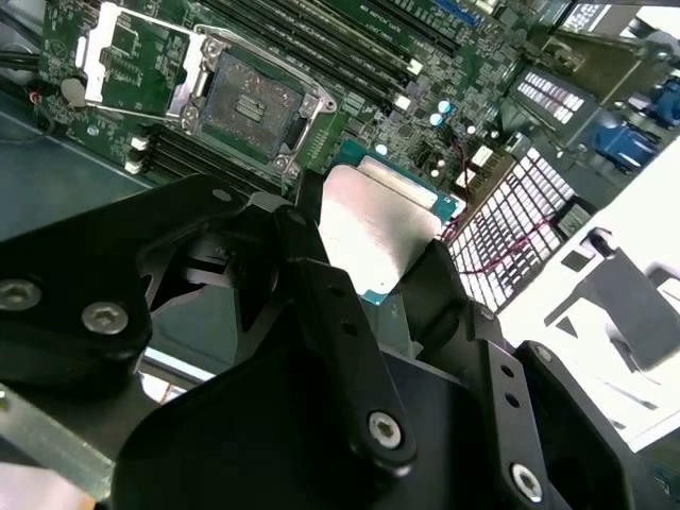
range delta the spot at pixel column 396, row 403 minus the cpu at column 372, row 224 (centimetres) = -7.8
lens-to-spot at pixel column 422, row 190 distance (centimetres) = 13.9
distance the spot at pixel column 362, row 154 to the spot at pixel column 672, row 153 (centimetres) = 10.1
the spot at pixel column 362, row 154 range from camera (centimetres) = 13.5
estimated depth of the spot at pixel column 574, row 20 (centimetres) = 24.5
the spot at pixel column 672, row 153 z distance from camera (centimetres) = 13.5
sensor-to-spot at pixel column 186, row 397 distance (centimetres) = 6.2
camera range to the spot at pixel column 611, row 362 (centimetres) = 40.7
